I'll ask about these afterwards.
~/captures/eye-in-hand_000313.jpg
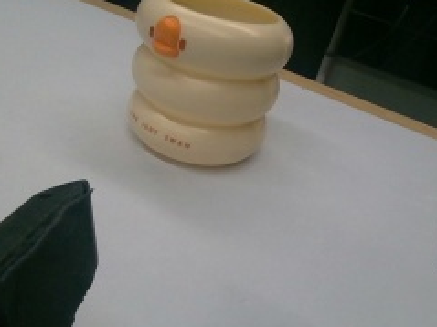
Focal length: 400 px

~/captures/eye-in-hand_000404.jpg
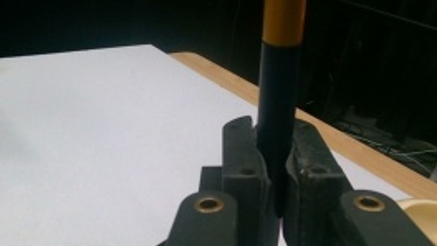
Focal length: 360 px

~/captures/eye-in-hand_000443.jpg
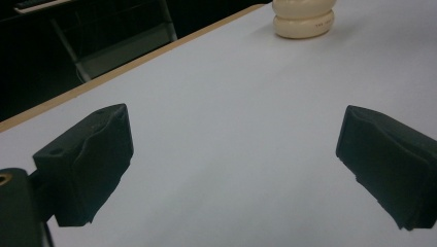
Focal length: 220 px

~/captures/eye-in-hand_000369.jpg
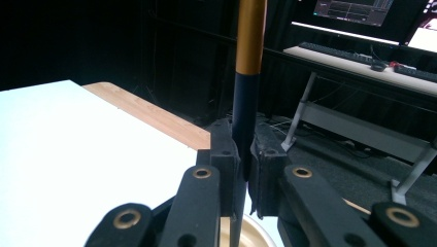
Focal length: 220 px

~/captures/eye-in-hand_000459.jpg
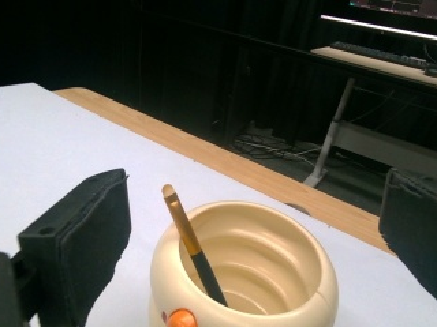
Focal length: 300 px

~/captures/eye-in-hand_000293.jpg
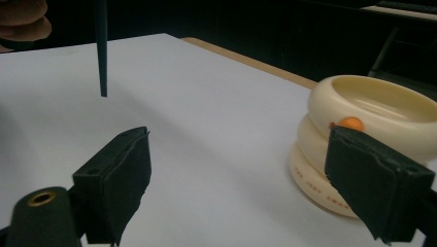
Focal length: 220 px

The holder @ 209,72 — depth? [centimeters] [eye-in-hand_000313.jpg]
23 cm
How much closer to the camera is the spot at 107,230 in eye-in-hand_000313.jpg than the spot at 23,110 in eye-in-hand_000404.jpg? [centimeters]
20 cm
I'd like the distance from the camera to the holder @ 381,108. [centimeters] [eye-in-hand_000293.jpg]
22 cm
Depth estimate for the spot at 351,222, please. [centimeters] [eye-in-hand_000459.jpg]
39 cm
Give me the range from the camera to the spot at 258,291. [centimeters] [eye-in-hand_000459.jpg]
22 cm
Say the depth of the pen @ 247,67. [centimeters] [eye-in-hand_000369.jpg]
8 cm
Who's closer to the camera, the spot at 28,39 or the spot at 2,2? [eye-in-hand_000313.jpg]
the spot at 28,39
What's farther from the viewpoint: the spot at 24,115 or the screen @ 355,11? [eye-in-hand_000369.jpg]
the screen @ 355,11
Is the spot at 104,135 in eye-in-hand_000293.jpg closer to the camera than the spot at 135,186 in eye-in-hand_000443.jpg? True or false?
false
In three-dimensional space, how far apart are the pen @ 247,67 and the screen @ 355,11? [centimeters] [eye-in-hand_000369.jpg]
150 cm
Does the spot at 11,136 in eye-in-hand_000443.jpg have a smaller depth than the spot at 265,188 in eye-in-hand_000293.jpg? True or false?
false
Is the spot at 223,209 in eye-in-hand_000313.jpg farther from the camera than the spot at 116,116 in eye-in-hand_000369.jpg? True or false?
false
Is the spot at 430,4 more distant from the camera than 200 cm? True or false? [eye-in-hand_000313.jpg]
false
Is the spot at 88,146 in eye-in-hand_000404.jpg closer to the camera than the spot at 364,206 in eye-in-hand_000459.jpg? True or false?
true
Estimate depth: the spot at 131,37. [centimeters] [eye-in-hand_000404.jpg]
140 cm
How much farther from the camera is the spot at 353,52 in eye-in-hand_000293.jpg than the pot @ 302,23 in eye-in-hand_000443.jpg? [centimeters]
119 cm
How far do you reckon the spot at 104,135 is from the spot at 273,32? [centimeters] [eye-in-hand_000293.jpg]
148 cm
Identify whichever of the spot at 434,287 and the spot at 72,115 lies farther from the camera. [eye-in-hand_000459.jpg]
the spot at 72,115
